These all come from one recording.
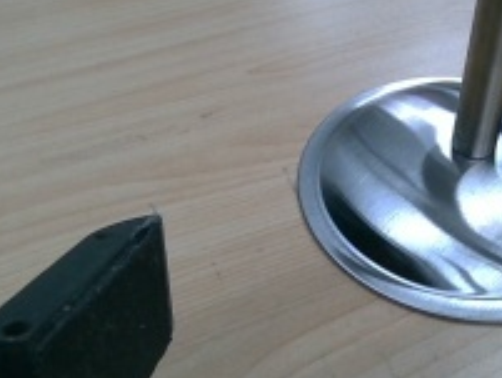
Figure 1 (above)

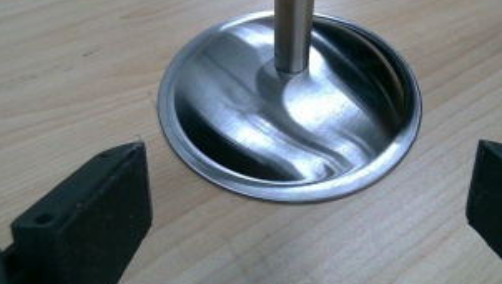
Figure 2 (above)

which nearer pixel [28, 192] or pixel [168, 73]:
pixel [28, 192]
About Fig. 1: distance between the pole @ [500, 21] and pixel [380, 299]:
11 cm
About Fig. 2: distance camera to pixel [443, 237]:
15 cm
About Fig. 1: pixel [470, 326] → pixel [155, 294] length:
13 cm
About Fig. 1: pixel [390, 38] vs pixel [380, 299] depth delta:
12 cm
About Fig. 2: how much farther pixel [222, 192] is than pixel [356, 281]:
3 cm
